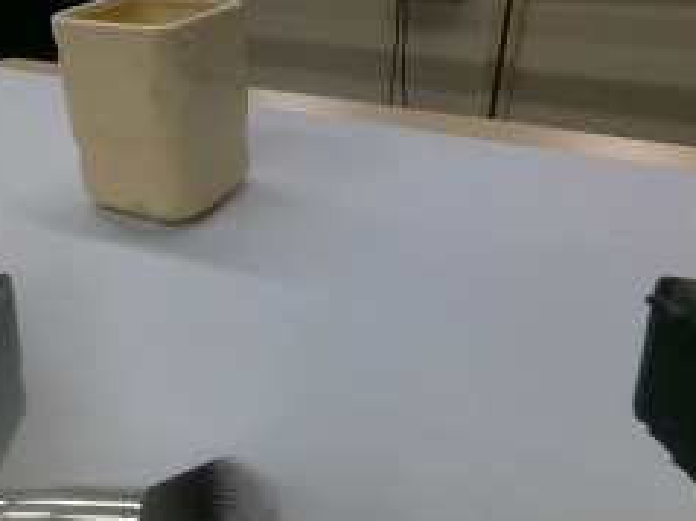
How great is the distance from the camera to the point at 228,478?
17.3 cm

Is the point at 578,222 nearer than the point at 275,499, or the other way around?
the point at 275,499

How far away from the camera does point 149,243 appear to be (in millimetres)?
327

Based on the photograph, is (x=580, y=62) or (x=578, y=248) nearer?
(x=578, y=248)

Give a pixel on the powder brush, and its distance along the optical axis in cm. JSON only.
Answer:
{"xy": [141, 519], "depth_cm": 17.1}

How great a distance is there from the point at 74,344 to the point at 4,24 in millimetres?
1172

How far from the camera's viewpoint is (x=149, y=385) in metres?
0.239

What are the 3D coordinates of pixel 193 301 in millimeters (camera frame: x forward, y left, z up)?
(286, 72, -19)

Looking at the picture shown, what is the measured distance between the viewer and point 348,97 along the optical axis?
164.3 centimetres

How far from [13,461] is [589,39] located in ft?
4.830

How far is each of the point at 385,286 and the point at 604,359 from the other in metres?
0.096

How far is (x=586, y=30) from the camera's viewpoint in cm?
141.3

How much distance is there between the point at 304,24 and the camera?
1584 mm

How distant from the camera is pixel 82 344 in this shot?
25.6 cm

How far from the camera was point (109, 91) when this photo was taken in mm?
305

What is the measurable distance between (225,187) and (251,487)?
8.63 inches

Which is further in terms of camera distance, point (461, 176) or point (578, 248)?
point (461, 176)

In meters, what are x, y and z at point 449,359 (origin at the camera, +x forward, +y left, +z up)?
(0.261, -0.040, -0.040)
